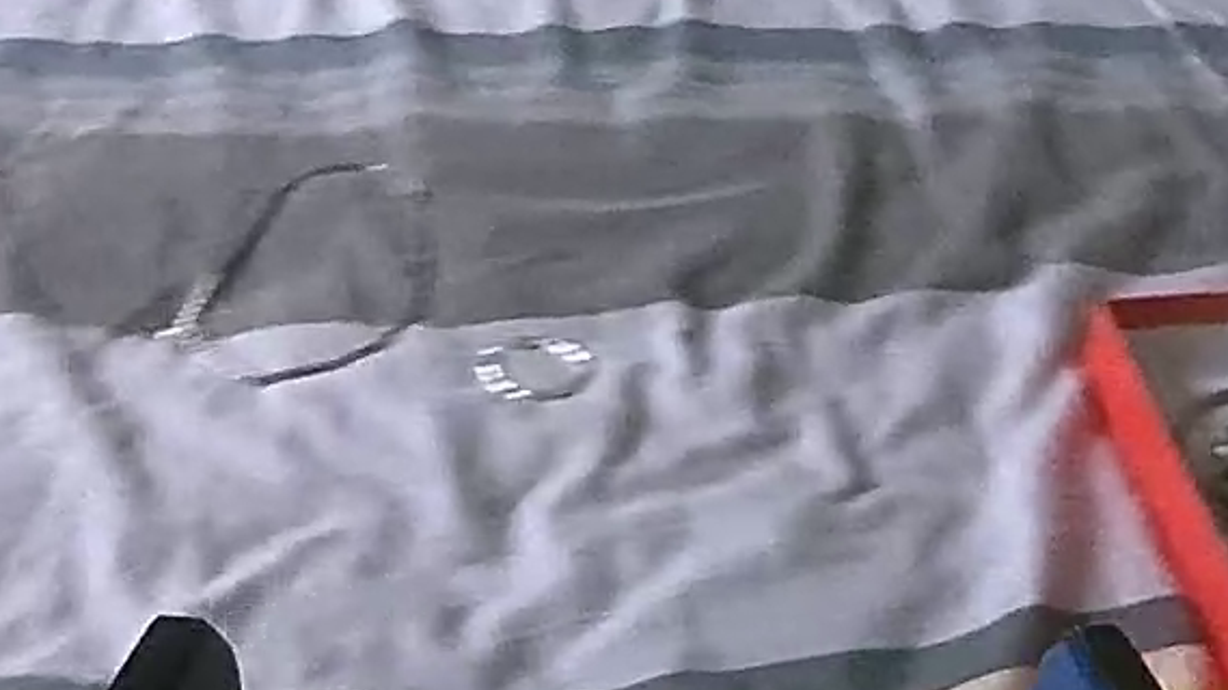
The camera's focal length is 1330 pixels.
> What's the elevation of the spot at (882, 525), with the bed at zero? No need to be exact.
0 centimetres
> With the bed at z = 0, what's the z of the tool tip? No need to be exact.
21 centimetres
